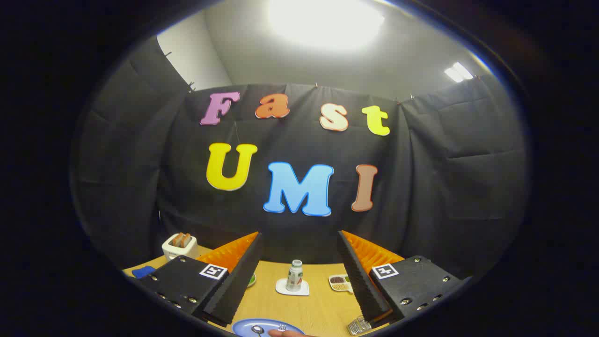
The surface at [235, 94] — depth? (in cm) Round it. 91 cm.
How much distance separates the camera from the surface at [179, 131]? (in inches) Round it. 33 in.
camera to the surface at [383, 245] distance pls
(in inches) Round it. 30 in.
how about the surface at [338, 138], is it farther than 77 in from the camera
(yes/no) No.
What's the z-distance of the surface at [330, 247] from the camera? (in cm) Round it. 77 cm.
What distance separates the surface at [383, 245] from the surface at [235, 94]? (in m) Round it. 1.57 m.
